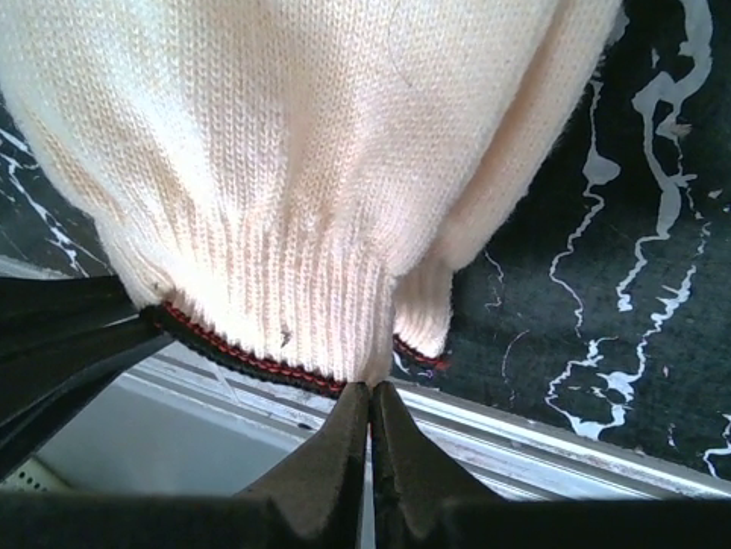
Query: How far away from the viewer does pixel x=109, y=346 sit? (in meters) Number only.
Result: 0.148
Query: How far away from the viewer does pixel x=396, y=182 sit? (in meters) Number only.
Result: 0.110
Query: How far away from the viewer does pixel x=460, y=208 sit? (in meters) Number only.
Result: 0.115
Query: How far away from the viewer does pixel x=288, y=323 sit? (in meters) Number only.
Result: 0.137
Query: How far away from the viewer does pixel x=244, y=510 sit? (in meters) Number only.
Result: 0.032
